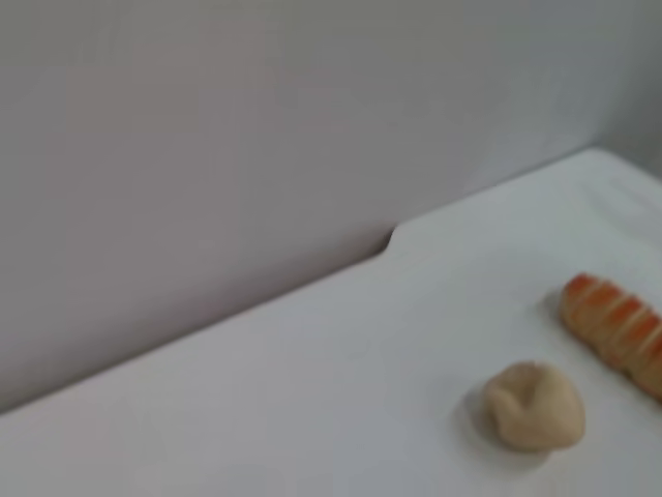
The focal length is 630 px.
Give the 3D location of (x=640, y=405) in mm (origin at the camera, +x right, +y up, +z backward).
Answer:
(223, -109, -449)

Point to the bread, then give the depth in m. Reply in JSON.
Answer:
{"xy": [619, 330], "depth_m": 0.457}

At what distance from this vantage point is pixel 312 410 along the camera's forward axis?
0.388 m

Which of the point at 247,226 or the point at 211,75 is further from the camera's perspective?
the point at 247,226

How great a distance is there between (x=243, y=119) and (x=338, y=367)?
0.172m

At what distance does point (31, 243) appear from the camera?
323mm

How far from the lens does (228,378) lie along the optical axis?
39.6 centimetres

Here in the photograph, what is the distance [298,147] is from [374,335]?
0.144 metres

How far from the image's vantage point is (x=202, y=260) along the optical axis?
1.374 feet

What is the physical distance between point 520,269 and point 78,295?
363 millimetres

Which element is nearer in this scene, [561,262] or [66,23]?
[66,23]

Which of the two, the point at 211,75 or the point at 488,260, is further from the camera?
the point at 488,260

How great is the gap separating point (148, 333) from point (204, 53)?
19.7 centimetres

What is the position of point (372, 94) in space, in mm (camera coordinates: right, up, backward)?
(34, 108, -435)

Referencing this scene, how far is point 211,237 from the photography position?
412 millimetres

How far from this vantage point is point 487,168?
62.6 centimetres

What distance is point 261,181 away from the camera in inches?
16.20

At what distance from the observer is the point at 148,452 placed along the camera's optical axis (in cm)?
34.5
